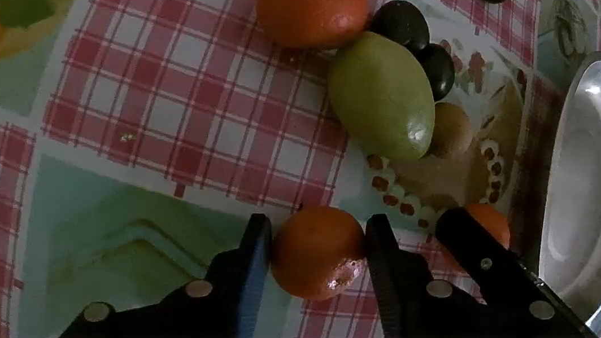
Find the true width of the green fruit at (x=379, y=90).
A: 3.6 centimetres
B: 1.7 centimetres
A: 3.6 centimetres

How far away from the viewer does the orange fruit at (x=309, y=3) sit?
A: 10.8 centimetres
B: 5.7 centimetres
A: 10.8 centimetres

